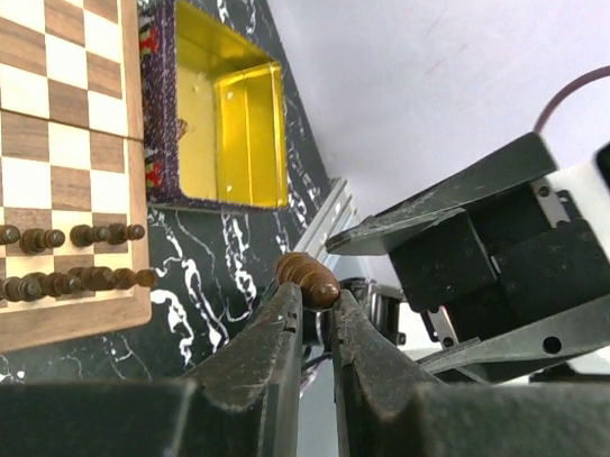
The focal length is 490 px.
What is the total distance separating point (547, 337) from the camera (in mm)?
212

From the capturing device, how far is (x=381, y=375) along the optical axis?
0.08 metres

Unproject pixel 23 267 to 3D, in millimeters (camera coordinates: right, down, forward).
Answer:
(-172, 24, 301)

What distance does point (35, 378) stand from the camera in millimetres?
328

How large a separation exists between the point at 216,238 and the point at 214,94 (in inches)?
5.94

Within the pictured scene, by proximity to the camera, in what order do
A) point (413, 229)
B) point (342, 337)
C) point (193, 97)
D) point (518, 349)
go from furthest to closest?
1. point (193, 97)
2. point (413, 229)
3. point (518, 349)
4. point (342, 337)

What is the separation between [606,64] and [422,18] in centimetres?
22.4

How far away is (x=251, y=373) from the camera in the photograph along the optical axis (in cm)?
8.0

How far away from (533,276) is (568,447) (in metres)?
0.23

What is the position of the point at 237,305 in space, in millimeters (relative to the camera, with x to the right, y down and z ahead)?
(-72, 84, 530)

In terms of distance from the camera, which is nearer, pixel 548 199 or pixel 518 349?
pixel 518 349

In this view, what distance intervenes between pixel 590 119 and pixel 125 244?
56.7 centimetres

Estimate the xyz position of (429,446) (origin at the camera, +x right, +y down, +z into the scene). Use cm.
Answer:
(0.8, 1.4, 3.0)

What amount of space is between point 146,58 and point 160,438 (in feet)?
1.38

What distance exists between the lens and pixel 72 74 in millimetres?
342

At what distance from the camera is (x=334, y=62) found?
2.227 feet

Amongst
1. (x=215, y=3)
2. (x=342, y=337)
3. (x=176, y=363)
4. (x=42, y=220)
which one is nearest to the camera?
(x=342, y=337)

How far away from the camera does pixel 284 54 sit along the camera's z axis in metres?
0.67

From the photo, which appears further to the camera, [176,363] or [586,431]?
[176,363]

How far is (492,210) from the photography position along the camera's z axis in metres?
0.26

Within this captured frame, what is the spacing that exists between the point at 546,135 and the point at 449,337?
0.48 m

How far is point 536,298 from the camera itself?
237mm

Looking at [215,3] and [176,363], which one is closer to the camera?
[176,363]
